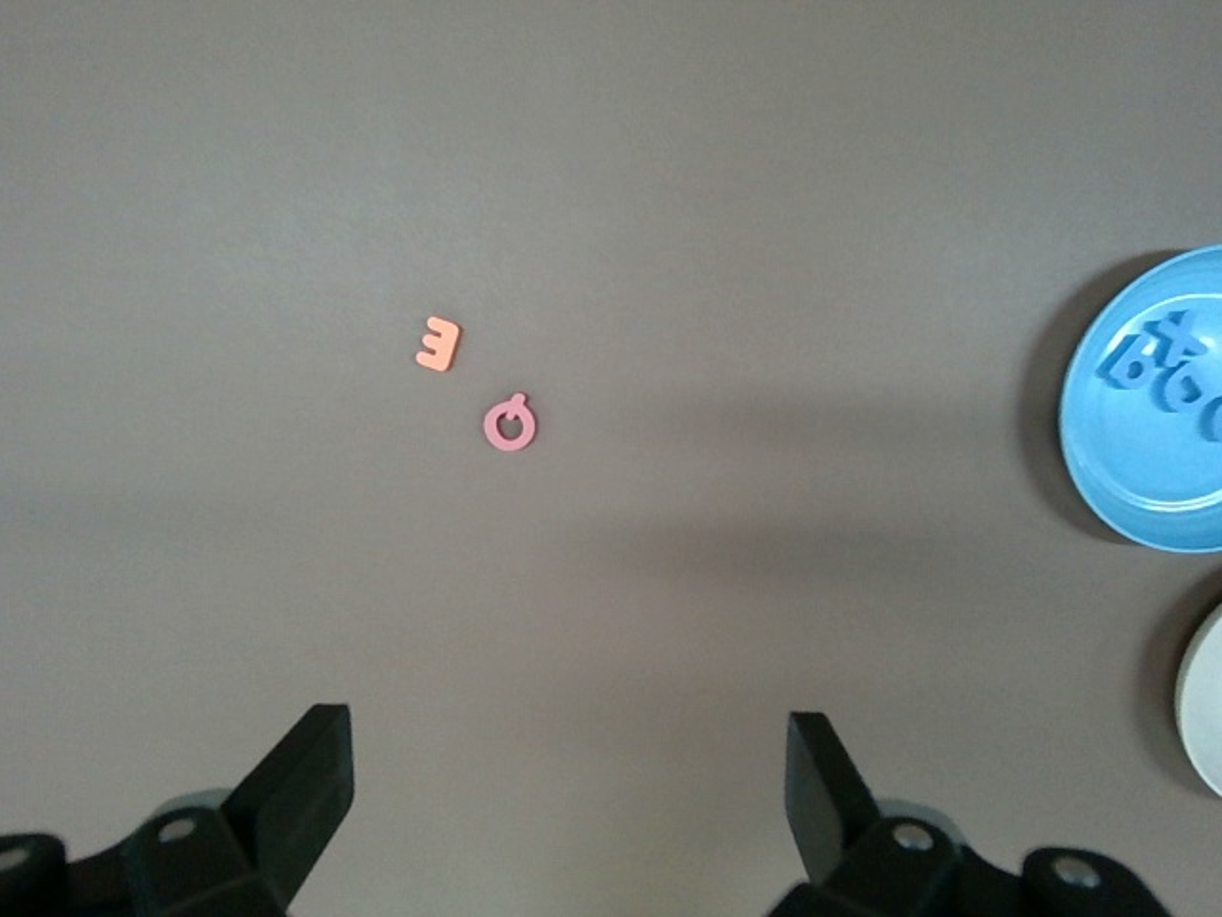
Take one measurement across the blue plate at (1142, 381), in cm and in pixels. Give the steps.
True size: about 17.2 cm
Edge pixels: (1140, 277), (1140, 541)
Apparent size = 541 - 277 = 264 px
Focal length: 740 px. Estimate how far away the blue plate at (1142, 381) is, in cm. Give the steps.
Distance = focal length * true size / apparent size = 740 * 17.2 / 264 = 48.2 cm
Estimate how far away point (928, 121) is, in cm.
45.8
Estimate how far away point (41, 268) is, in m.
0.47
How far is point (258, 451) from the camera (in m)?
0.49
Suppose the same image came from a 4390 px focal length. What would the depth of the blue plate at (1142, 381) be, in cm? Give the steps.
Distance = focal length * true size / apparent size = 4390 * 17.2 / 264 = 286.0 cm
